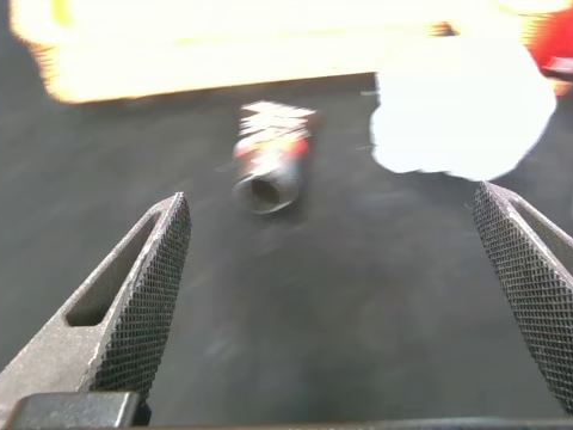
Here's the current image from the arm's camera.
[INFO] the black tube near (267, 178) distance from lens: 31.7 centimeters
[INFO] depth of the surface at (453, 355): 28.5 centimeters
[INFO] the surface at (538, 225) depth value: 9.9 centimeters
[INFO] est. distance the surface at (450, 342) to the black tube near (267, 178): 19.1 centimeters
